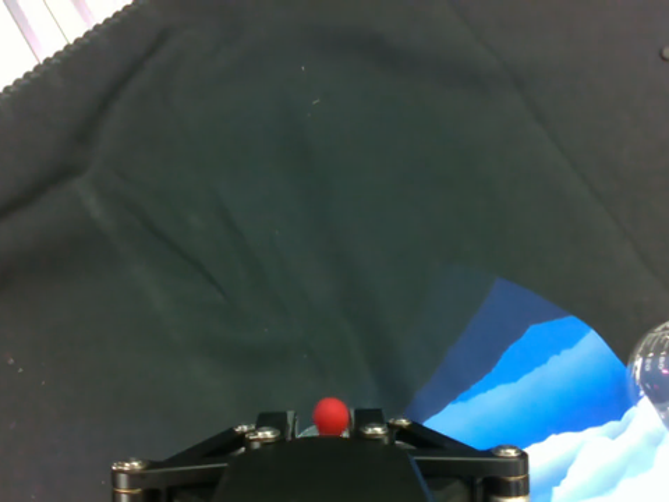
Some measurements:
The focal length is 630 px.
The distance from the camera to point <180, 241> is 40 centimetres.
Depth-wise, of point <307, 69> and point <53, 460>, the nearer is point <53, 460>.
The camera sees point <429, 289> at a depth of 40 centimetres.
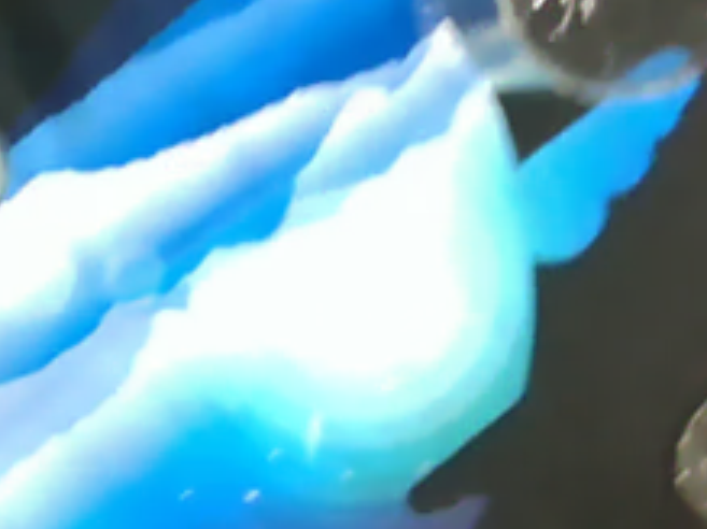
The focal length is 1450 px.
The distance from the camera to point <33, 437> is 53 centimetres.
Depth-wise, of point <673, 4> and point <566, 430>, the nearer is point <673, 4>.
The camera sees point <418, 524> at a depth of 58 centimetres.
